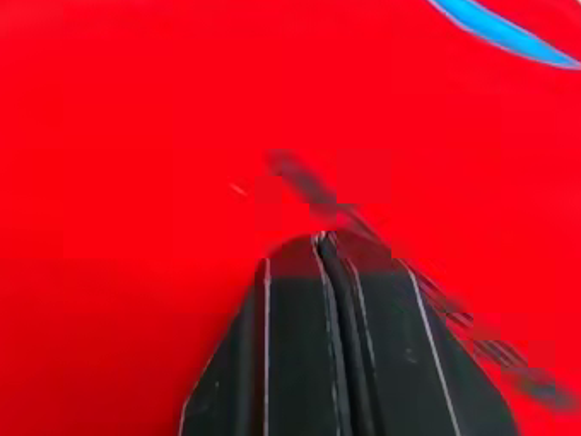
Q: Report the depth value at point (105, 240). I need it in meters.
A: ~0.101 meters
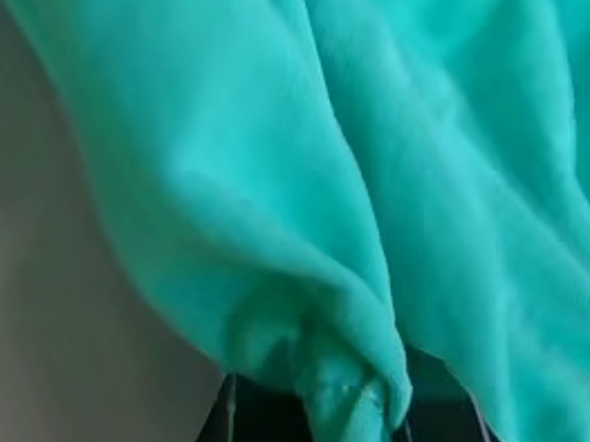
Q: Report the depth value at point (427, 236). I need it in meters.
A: ~0.097 meters
